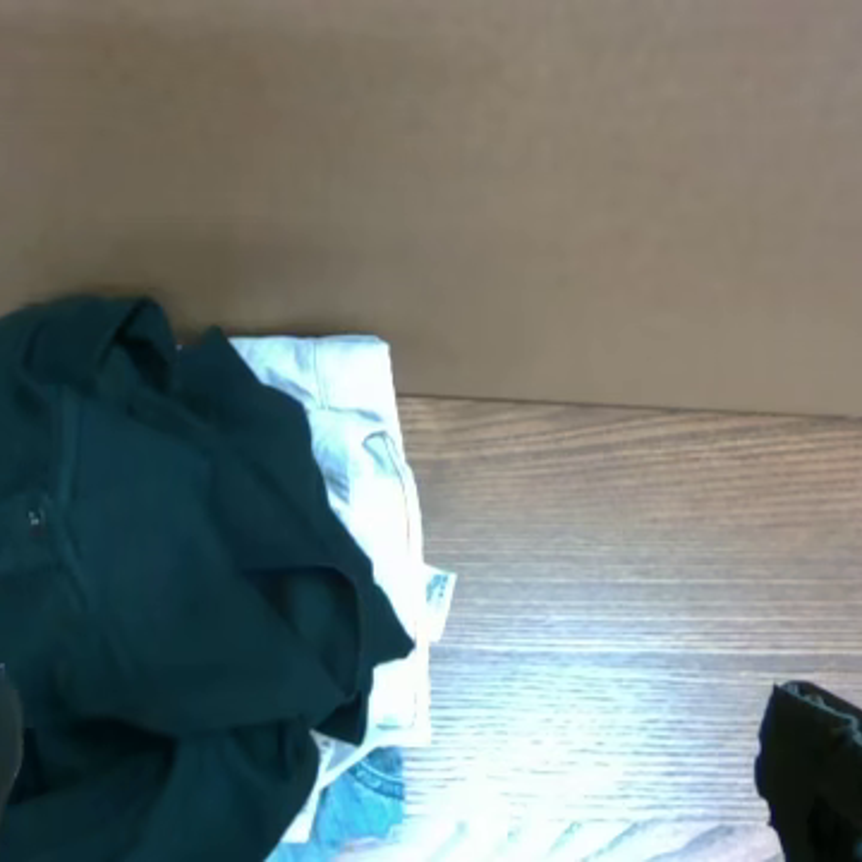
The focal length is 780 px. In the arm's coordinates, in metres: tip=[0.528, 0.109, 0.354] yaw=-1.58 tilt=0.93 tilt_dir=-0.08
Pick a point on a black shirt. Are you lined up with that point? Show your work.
Black shirt: at (108, 551)
Going straight down, the gripper lands at: (331, 796)
Error right in the image ≈ -0.093 m
Error up in the image ≈ 0.083 m
Image right, in the arm's axes = (cos(yaw), sin(yaw)) = (cos(-1.58), sin(-1.58)) = (-0.009, -1.000)
Image up, in the arm's axes = (-sin(yaw), cos(yaw)) = (1.000, -0.009)
Move = error right * image right + error up * image up = -0.093 * (-0.009, -1.000) + 0.083 * (1.000, -0.009) = (0.084, 0.092) m
Goal = tip + move = (0.528, 0.109) + (0.084, 0.092) = (0.612, 0.201) m
Length of the move = sqrt(0.084^2 + 0.092^2) = 0.125 m
Lined up (within 0.02 m)? 0.125 >= 0.02, so no
